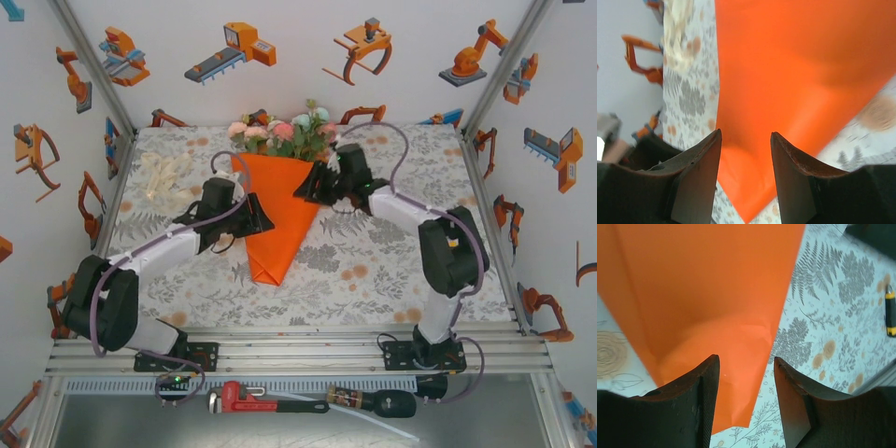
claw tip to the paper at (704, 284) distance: 10.1cm
